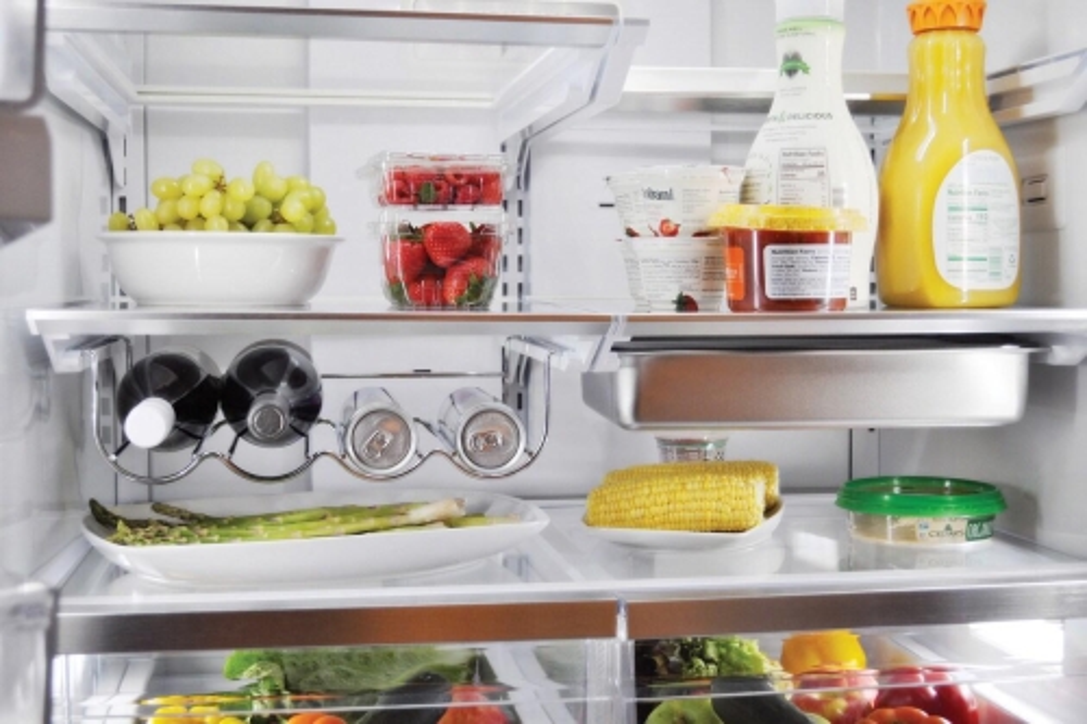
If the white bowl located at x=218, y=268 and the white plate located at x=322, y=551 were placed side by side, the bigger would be the white plate.
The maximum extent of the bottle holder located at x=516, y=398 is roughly 0.40 m.
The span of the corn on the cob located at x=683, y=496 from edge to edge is 0.05 m.
